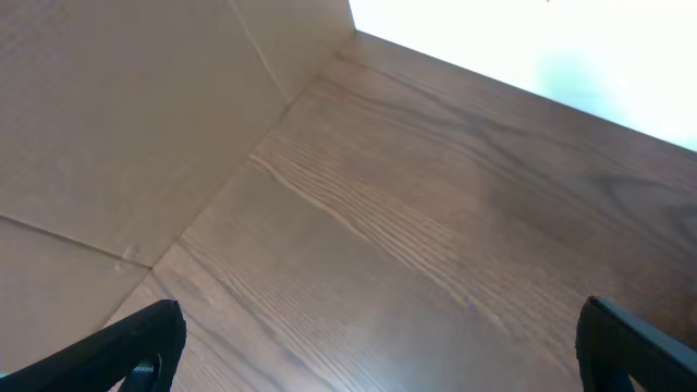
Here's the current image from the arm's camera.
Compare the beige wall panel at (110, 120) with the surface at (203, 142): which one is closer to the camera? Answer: The beige wall panel at (110, 120).
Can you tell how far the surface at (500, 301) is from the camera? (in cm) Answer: The camera is 46.7 cm from the surface at (500, 301).
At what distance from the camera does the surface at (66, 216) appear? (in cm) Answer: I'd estimate 45.8 cm.
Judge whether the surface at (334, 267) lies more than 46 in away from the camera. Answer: no
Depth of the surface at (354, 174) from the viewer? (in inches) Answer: That's 23.6 in.
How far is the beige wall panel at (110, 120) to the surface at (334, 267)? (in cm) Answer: They're about 36.0 cm apart.
